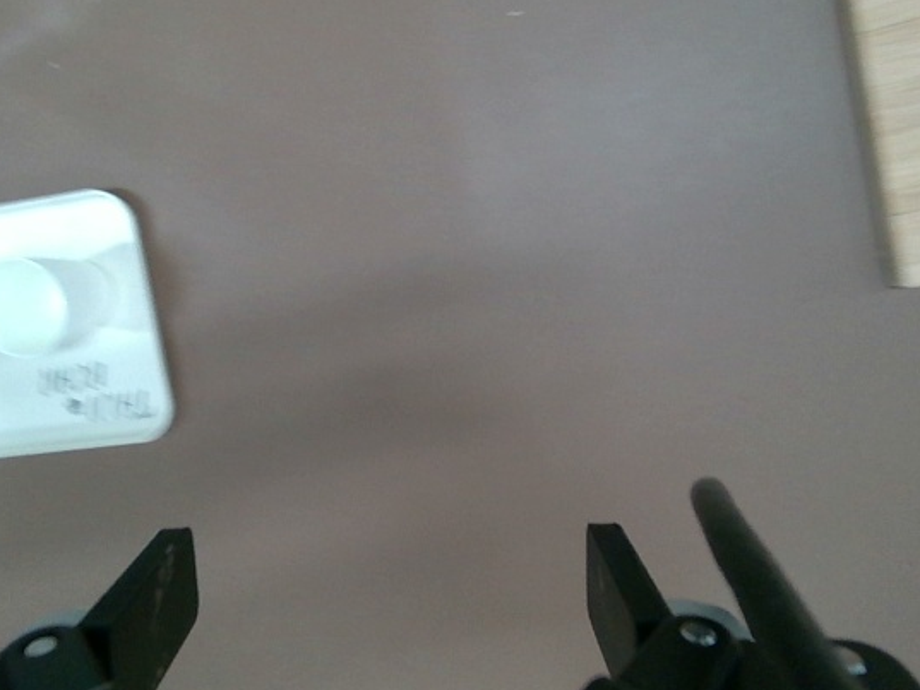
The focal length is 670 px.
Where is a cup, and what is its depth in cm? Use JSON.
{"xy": [26, 305], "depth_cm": 51.7}
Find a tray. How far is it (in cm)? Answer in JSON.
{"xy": [122, 255], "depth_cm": 56.5}
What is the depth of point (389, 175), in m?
0.53
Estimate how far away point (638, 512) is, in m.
0.54
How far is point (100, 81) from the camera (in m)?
0.55
